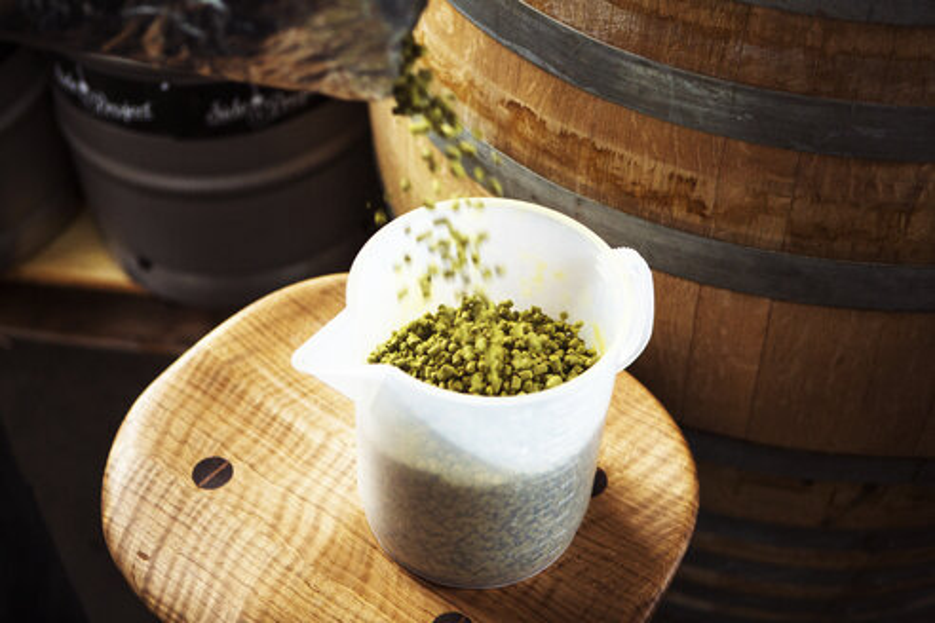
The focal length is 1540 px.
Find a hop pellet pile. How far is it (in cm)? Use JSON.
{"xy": [489, 348], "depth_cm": 84.3}
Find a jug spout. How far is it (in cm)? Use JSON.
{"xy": [339, 359], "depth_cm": 84.4}
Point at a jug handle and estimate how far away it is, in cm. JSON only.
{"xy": [643, 312], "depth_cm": 85.1}
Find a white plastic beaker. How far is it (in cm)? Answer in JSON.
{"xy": [476, 443], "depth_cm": 80.5}
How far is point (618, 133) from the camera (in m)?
0.914
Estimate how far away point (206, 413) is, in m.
0.956
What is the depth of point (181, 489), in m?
0.912
